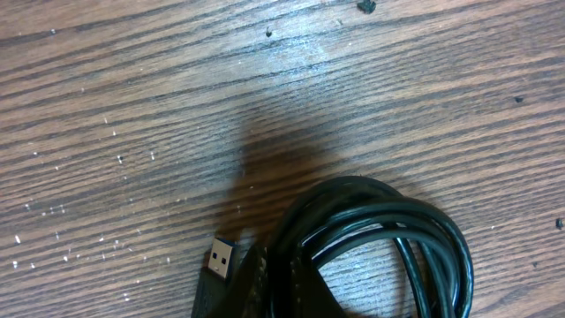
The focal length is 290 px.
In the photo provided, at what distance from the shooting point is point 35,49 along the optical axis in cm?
10.4

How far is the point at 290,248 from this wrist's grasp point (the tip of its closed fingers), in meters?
0.006

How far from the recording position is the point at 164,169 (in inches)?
4.37

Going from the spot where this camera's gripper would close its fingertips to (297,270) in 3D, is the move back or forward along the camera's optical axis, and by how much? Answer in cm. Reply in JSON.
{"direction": "back", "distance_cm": 2.1}

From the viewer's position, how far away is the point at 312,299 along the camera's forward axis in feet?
0.200

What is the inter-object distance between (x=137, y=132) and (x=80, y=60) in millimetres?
33

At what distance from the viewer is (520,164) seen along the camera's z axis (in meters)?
0.113

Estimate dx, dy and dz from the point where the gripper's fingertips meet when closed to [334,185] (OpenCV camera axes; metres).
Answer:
(0.020, -0.024, 0.014)

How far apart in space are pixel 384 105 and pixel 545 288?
0.346 ft

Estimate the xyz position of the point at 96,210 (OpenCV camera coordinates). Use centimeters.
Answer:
(-7.4, 2.0, 11.3)

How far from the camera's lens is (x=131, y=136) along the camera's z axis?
4.29 inches

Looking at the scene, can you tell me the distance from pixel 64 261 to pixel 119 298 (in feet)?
0.087

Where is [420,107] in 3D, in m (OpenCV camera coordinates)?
(0.052, -0.020, 0.109)

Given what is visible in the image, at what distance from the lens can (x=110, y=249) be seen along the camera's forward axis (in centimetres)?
11.5

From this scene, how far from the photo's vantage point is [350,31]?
0.344 ft

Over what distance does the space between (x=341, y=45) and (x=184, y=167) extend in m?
0.075

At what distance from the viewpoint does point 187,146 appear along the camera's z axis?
110 millimetres

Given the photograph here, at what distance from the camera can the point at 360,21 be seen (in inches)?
4.11

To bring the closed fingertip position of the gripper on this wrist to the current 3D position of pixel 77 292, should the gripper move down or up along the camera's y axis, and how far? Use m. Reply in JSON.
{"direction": "down", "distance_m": 0.022}

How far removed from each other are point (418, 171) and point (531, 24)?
0.222ft

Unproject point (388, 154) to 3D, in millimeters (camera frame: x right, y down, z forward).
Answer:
(41, -2, 112)

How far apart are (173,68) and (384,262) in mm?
112
